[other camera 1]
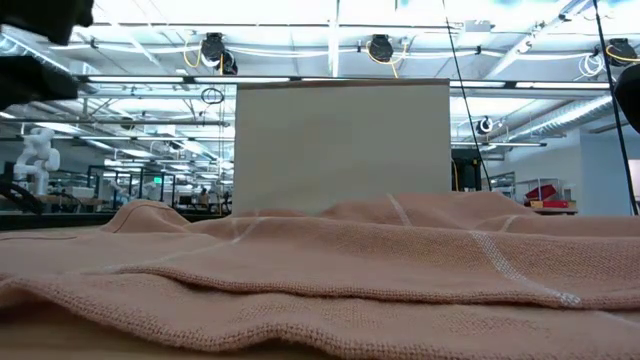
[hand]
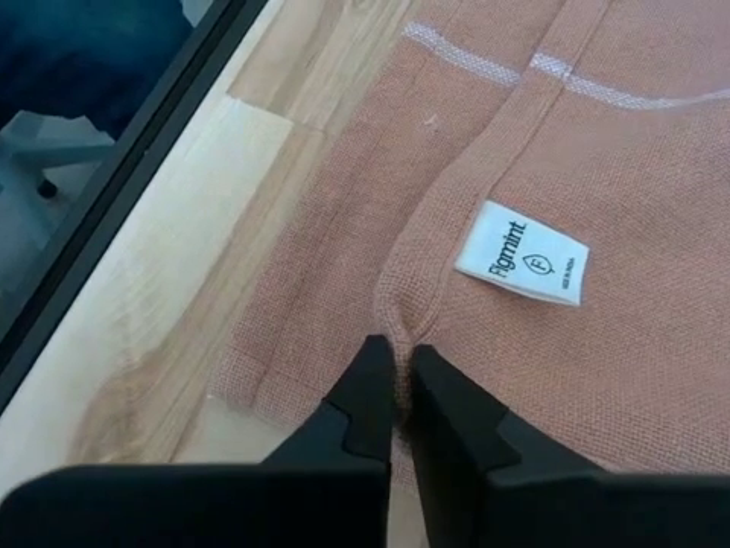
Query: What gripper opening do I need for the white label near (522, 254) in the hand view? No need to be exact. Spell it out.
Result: Three centimetres
